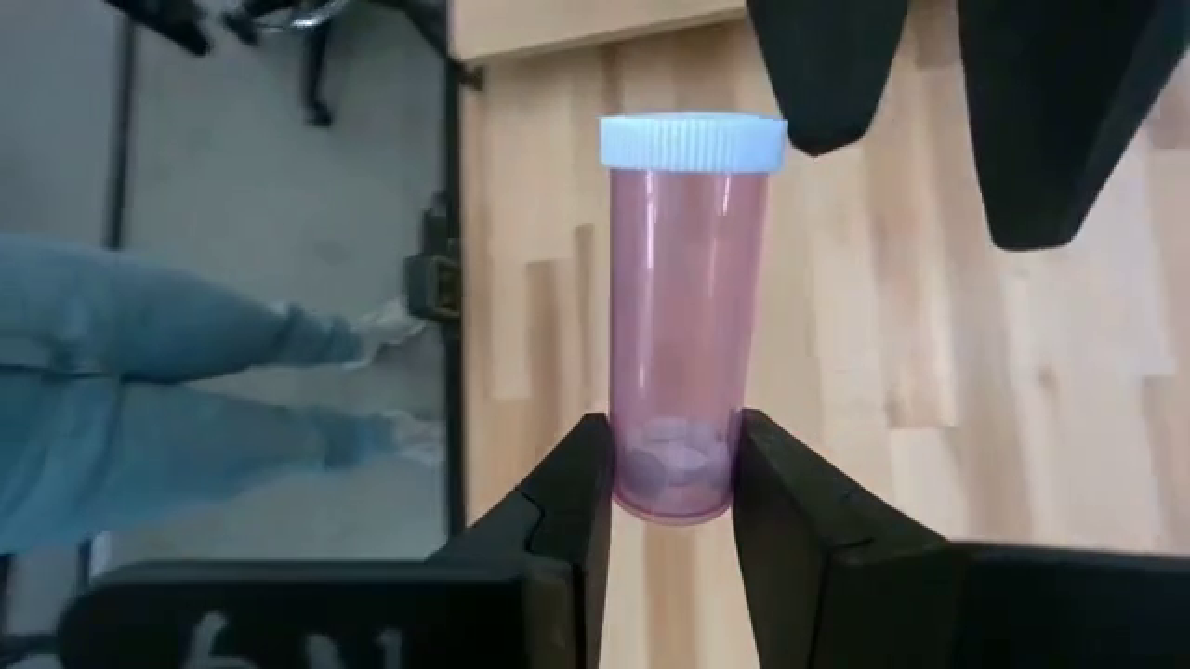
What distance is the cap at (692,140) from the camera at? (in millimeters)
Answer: Looks like 78mm.
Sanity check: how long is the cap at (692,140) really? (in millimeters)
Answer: About 26mm.
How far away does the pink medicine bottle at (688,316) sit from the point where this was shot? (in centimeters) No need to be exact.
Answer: It's roughly 9cm from the lens.
